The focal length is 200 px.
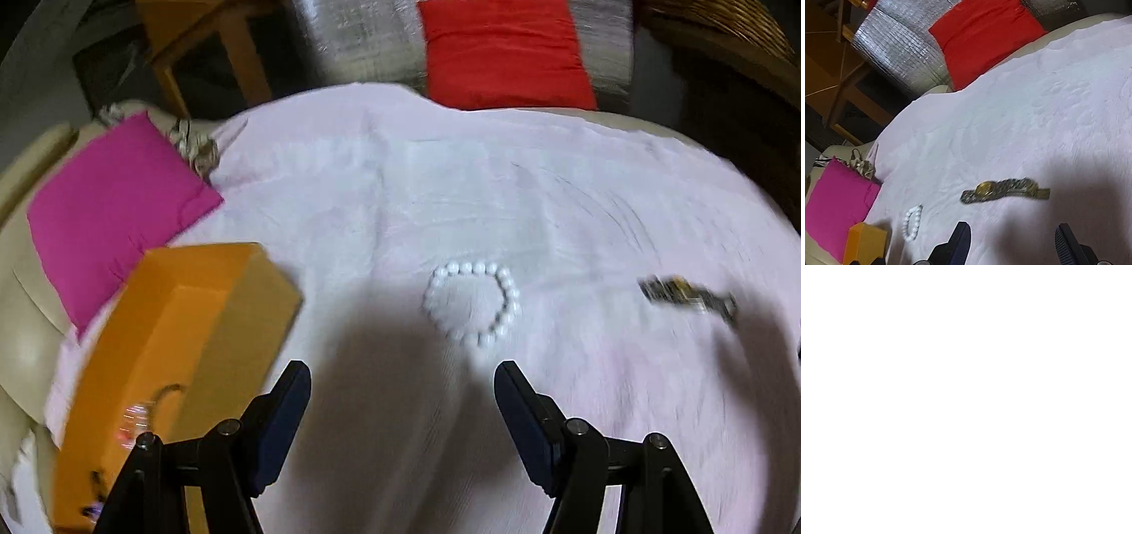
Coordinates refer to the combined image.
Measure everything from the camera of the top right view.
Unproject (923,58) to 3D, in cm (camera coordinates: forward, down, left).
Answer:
(102.9, -39.6, 25.1)

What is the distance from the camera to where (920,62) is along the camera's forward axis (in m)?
1.048

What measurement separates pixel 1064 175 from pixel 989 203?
3.57 inches

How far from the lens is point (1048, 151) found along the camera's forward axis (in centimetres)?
21.0

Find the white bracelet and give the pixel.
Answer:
(912, 222)

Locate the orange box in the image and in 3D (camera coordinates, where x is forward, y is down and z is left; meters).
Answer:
(864, 246), at (0.339, 0.216, 0.230)

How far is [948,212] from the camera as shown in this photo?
265mm

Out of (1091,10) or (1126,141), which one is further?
(1091,10)

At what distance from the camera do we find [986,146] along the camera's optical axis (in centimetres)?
30.4

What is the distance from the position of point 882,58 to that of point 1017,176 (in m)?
1.109

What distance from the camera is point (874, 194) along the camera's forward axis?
0.713m

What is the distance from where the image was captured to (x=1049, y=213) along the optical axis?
0.531 feet

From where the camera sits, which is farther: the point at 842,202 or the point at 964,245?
the point at 842,202

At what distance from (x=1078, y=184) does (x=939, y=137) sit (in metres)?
0.371

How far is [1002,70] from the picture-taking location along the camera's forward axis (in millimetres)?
482

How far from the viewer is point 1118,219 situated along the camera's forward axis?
11.2 cm

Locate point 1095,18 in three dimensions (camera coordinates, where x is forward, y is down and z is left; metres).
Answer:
(0.410, -0.330, -0.307)

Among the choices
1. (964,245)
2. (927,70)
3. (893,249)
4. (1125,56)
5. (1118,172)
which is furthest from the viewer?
(927,70)

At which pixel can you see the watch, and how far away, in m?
(1005, 191), 0.214 m

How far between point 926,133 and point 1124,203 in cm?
53.9
